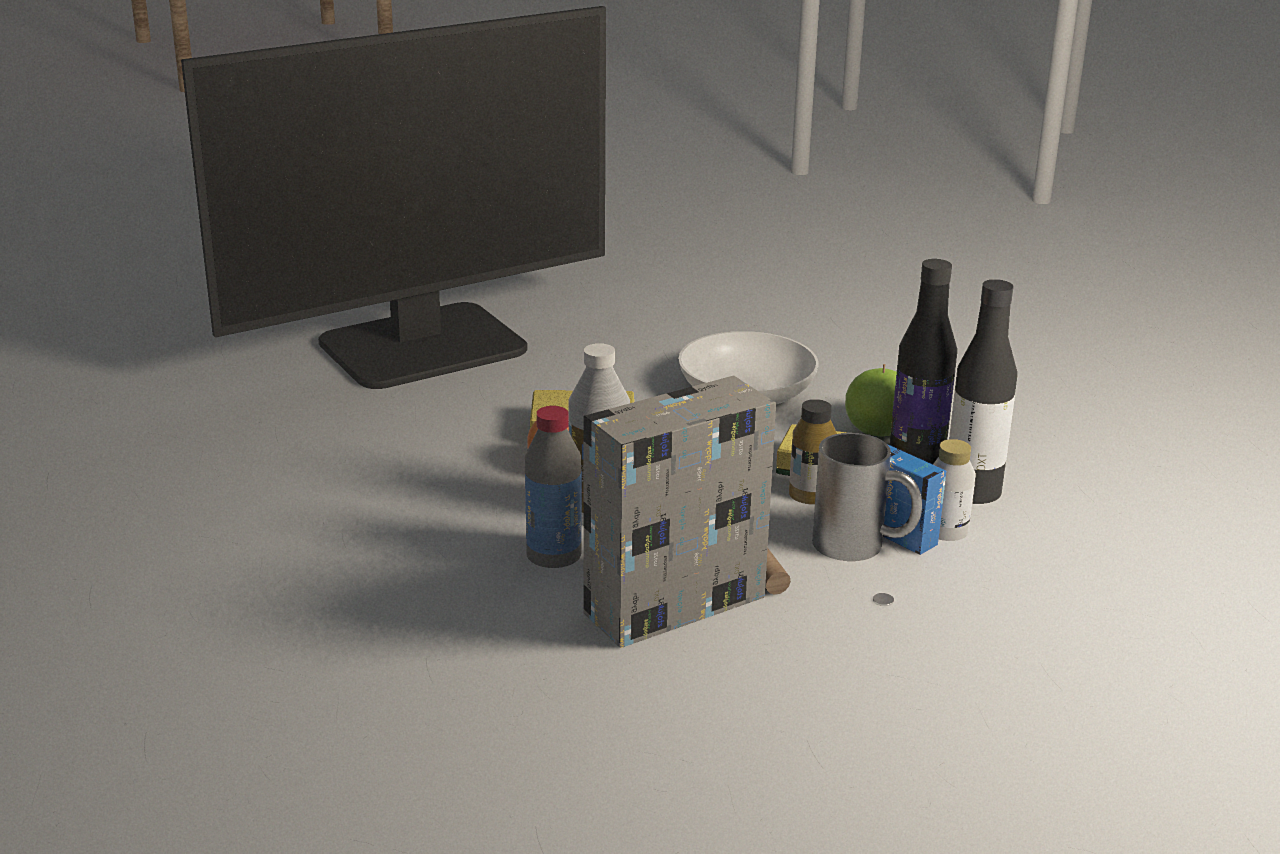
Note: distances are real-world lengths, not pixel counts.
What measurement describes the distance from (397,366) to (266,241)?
21.4cm

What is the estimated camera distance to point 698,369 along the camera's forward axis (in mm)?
1934

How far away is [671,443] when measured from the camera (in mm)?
1393

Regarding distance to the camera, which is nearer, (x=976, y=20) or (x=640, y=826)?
(x=640, y=826)

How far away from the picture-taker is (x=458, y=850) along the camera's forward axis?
4.024 feet

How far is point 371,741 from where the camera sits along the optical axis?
1.339 metres

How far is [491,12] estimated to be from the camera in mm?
3542

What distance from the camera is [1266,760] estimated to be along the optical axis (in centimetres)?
133.4

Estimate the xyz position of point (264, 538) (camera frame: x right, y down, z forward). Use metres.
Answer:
(-0.369, 0.109, 1.615)

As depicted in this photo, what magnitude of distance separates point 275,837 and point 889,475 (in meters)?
0.662

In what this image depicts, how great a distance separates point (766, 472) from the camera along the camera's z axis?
1469mm

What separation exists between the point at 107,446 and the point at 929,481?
878 millimetres

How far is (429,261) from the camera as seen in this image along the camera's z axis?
6.456ft

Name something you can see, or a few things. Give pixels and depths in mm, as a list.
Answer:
- mug (856, 497): 1561 mm

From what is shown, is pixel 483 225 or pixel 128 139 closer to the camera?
pixel 483 225

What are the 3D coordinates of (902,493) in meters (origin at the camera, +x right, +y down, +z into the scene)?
(0.255, 0.065, 1.596)

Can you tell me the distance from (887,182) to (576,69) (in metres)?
0.778

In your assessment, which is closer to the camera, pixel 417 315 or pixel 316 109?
pixel 316 109
